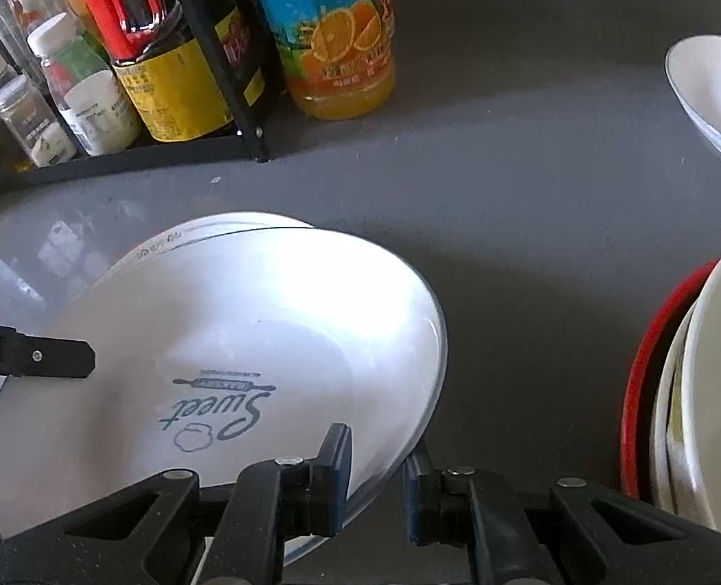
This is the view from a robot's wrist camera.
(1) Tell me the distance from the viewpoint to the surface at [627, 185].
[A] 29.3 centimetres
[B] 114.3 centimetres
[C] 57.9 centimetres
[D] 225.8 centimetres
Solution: A
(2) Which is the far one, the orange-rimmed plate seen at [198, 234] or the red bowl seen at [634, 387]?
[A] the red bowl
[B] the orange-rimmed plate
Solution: B
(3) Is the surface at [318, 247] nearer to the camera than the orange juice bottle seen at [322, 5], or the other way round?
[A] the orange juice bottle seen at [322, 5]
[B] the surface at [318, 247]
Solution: B
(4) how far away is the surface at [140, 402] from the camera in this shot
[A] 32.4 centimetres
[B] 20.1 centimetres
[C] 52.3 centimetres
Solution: B
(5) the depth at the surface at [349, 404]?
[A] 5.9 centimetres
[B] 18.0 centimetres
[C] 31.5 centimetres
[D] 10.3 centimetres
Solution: B
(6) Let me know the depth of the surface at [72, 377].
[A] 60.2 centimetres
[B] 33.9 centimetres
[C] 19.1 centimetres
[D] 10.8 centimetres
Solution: C
